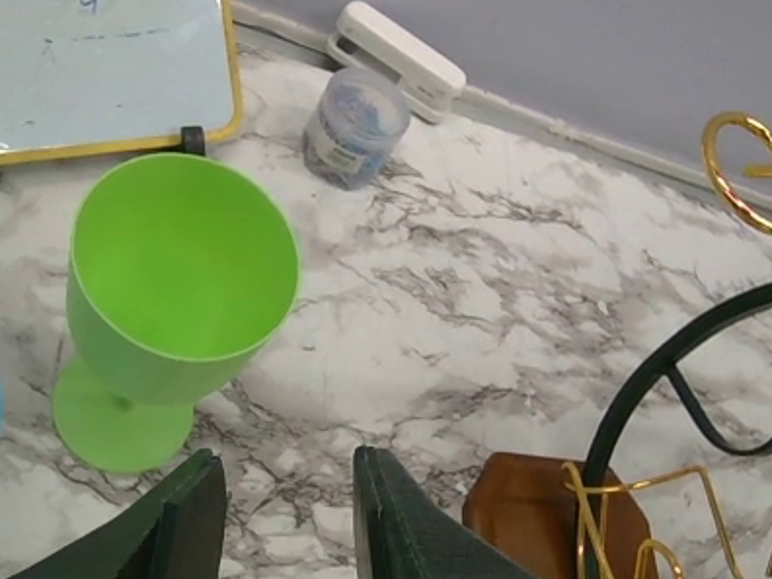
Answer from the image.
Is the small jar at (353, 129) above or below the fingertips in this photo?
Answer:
above
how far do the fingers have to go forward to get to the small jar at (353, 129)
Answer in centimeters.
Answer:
approx. 34.6 centimetres
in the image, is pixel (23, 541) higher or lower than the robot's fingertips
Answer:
lower
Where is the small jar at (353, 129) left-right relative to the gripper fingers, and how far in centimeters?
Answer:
right by 2.9 centimetres
